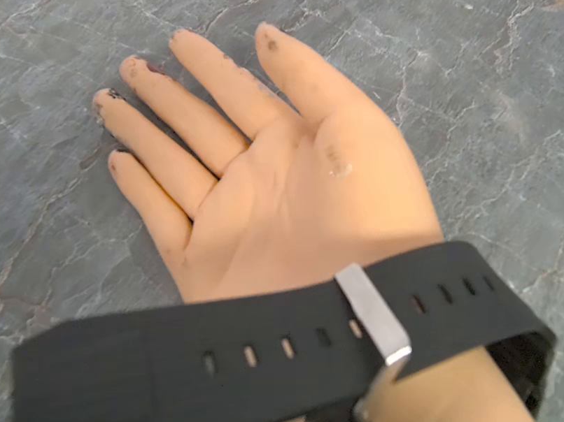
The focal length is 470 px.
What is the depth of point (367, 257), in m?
0.122
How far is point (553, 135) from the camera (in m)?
0.198
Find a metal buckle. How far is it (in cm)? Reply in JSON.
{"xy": [376, 318], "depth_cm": 8.8}
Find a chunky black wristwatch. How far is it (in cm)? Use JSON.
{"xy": [208, 370], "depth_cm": 7.5}
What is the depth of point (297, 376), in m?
0.078
